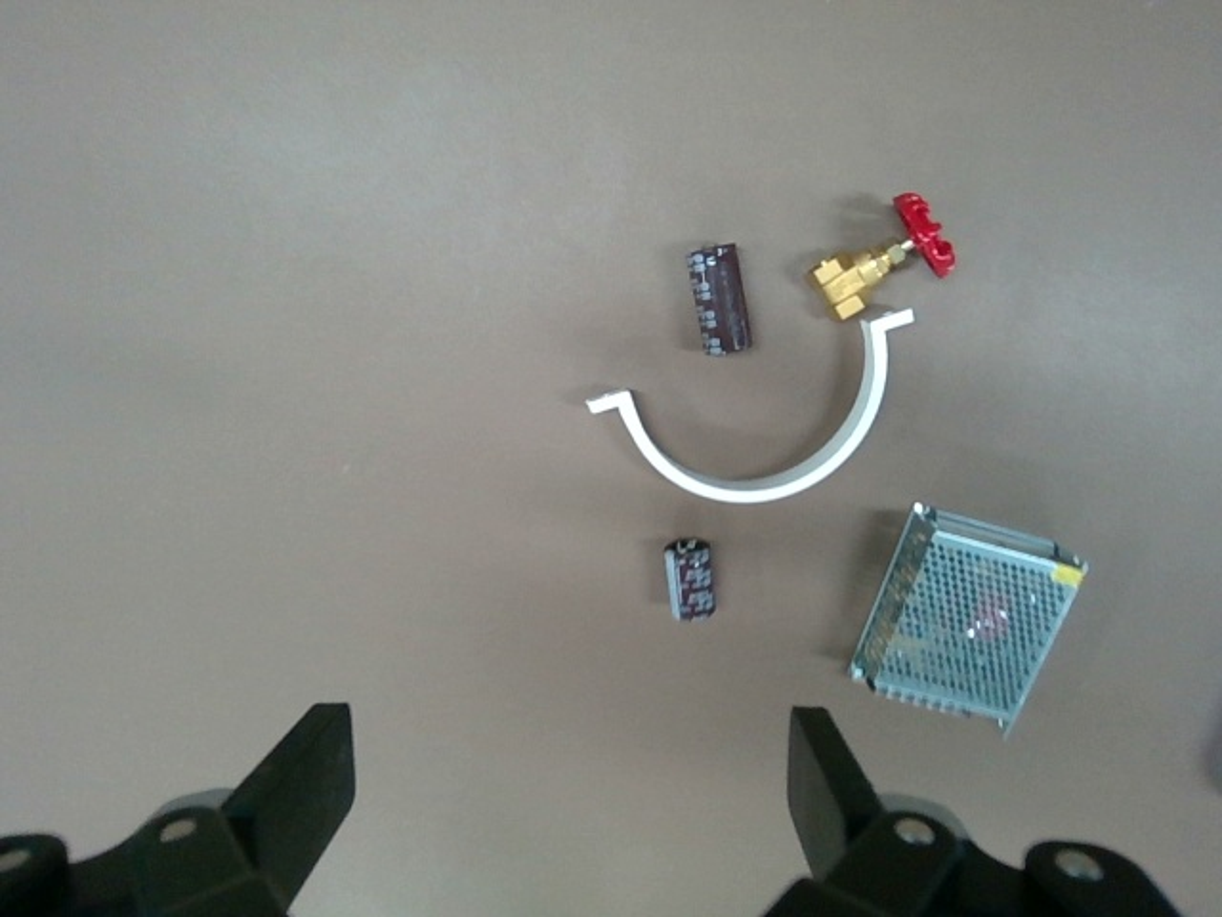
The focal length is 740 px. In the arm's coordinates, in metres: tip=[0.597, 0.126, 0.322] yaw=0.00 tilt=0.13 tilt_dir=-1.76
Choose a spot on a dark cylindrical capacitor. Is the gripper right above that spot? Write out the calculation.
Dark cylindrical capacitor: pixel (715, 276)
Where the gripper would land: (613, 454)
Offset right in the picture ≈ 0.061 m
Offset up in the picture ≈ 0.110 m
Picture right, in the arm's axes = (cos(yaw), sin(yaw)) = (cos(0.00), sin(0.00)) = (1.000, 0.000)
Picture up, in the arm's axes = (-sin(yaw), cos(yaw)) = (0.000, 1.000)
Move = offset right · picture right + offset up · picture up = 0.061 · (1.000, 0.000) + 0.110 · (0.000, 1.000) = (0.061, 0.110) m
Target = tip + move = (0.597, 0.126) + (0.061, 0.110) = (0.658, 0.236) m
Length of the move = √(0.061² + 0.110²) = 0.126 m
Lined up (within 0.02 m)? 0.126 ≥ 0.02, so no
